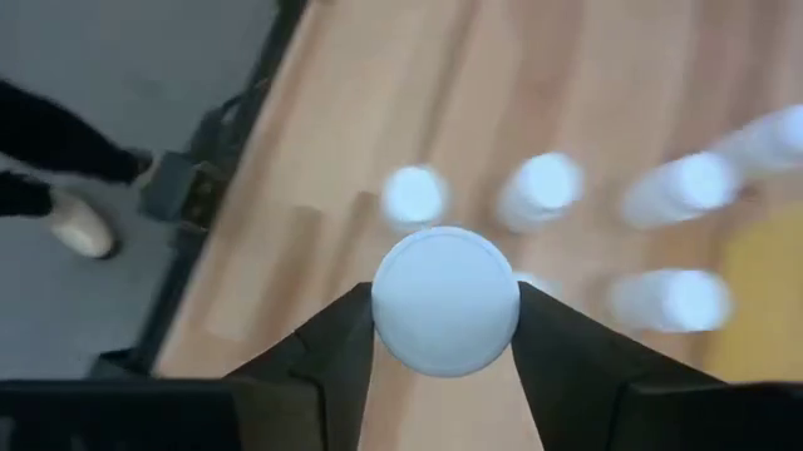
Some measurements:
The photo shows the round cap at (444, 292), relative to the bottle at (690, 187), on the left.
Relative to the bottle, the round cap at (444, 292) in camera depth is closer.
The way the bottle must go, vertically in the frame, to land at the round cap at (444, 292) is down.
